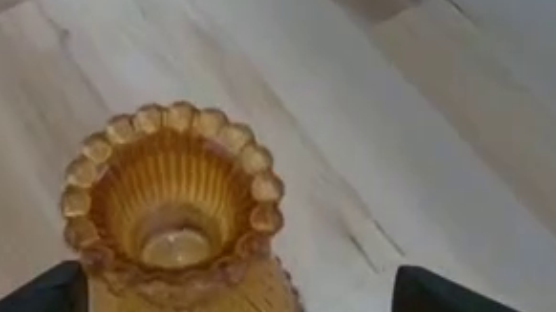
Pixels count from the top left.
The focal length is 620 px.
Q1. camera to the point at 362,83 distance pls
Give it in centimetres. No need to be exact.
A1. Approx. 23 cm

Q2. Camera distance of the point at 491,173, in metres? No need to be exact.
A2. Approx. 0.22 m

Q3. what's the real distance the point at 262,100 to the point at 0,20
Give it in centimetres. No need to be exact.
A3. Approx. 11 cm

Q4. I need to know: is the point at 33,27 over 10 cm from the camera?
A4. Yes

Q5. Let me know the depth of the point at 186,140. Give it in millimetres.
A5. Approx. 114 mm

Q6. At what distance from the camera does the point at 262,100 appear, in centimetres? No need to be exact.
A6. Approx. 22 cm

